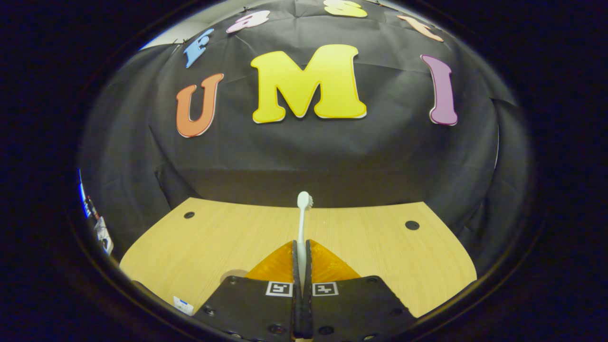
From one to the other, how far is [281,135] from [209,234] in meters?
0.403

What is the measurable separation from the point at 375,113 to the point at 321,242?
16.24 inches

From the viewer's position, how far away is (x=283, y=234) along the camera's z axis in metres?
0.397

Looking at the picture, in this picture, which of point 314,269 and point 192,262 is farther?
point 192,262

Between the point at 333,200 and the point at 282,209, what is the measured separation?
17.2 centimetres

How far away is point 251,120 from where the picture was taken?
1.374 ft

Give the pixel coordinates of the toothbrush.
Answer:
[302,223]

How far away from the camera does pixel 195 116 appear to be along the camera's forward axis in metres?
0.437

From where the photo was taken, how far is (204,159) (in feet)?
1.657

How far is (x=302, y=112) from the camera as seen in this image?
38.8 centimetres

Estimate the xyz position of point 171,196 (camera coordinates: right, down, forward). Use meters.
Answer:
(-0.624, 0.057, 0.546)

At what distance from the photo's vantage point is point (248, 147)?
0.456 metres

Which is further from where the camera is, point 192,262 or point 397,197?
point 397,197

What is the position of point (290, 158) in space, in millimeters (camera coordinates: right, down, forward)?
(-35, -90, 454)

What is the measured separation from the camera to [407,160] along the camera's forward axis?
15.78 inches

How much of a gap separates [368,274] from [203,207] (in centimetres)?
62.3

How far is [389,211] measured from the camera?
0.452 meters

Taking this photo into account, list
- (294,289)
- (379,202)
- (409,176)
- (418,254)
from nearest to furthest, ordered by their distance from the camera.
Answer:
(294,289)
(418,254)
(409,176)
(379,202)
